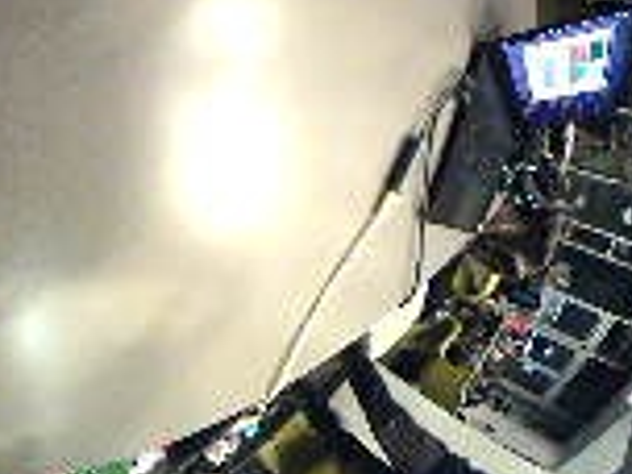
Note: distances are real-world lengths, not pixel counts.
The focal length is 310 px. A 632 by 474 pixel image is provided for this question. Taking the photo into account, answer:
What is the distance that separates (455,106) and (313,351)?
349 mm

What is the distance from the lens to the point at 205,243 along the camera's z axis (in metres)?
0.193

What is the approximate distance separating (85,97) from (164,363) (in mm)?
195

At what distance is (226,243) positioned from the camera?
20.6cm

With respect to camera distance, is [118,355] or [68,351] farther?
[118,355]

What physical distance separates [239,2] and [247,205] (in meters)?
0.127

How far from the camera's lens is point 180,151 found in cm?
15.3

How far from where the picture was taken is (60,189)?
0.117 meters

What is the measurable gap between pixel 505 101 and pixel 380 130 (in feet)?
1.286

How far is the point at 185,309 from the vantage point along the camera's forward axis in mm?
207

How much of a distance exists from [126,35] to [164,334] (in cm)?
19.2

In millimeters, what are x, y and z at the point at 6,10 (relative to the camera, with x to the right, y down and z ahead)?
(-124, -82, 61)

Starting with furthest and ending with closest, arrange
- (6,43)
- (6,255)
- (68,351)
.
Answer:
1. (68,351)
2. (6,255)
3. (6,43)

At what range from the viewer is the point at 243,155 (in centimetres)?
18.3

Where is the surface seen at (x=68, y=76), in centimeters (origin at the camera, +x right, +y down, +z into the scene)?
(-10.7, -6.4, 9.5)

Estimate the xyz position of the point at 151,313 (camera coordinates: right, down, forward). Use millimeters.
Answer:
(-103, 55, 189)

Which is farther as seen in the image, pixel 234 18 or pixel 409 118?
pixel 409 118

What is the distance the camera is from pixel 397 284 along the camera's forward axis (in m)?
0.458

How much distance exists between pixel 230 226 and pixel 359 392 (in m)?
1.319

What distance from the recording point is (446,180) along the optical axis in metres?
0.401

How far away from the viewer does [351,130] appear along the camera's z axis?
245mm

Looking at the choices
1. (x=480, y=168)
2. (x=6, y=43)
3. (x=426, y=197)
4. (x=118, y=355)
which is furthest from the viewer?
(x=480, y=168)

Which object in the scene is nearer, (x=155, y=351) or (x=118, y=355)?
(x=118, y=355)
